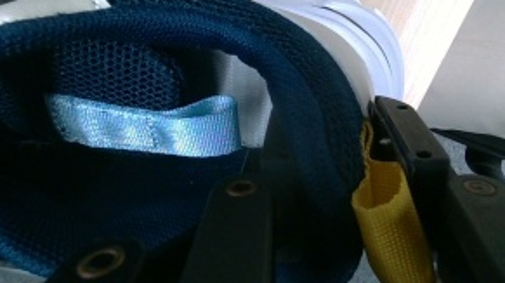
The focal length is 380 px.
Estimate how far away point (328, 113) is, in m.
0.085
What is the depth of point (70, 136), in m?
0.105
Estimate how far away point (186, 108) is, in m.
0.099
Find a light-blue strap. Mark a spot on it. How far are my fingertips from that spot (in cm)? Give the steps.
Where the fingertips would meet: at (336, 129), depth ≈ 11.4 cm
Light-blue strap: at (191, 131), depth ≈ 10.1 cm
Ahead = object depth − fingertip depth = 10.1 − 11.4 = -1.3 cm
Right of the fingertips ≈ -4.0 cm
Down from the fingertips ≈ 0.0 cm
Total distance = √(ahead² + right² + down²) = √((-1.3)² + (-4.0)² + 0.0²) = 4.2 cm
